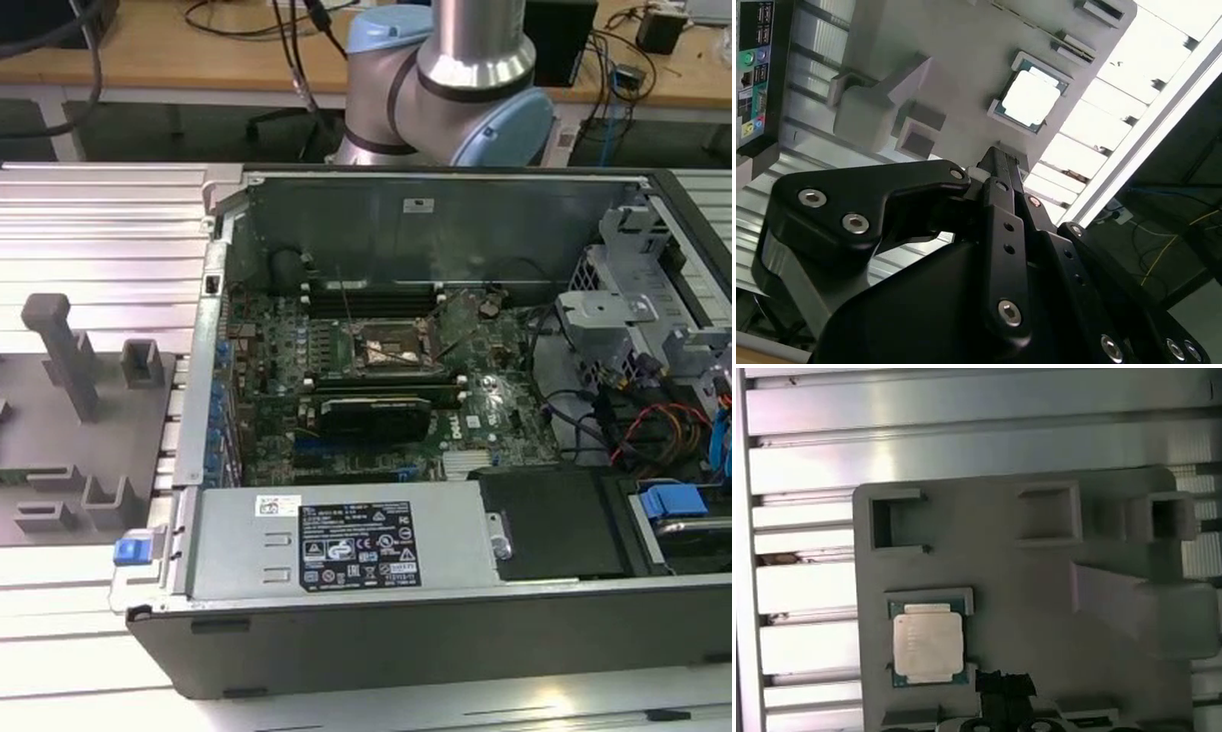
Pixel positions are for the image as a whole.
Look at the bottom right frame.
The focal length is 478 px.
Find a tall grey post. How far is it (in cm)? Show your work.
Pixel: (1144, 601)
Edges: (1140, 644), (1149, 581)
Span in pixels = √((1149 − 1140)² + (644 − 581)²) = 64 px
Real span ≈ 2.5 cm
Depth = focal length × real span / span in pixels = 478 × 2.5 / 64 = 18.7 cm
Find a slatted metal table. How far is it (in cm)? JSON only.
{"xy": [976, 374], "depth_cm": 32.5}
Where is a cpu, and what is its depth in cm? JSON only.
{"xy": [927, 644], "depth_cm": 29.5}
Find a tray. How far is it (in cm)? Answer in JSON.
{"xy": [1073, 637], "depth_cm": 31.4}
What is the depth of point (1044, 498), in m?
0.32
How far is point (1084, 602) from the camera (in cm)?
29.9
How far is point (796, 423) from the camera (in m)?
0.32
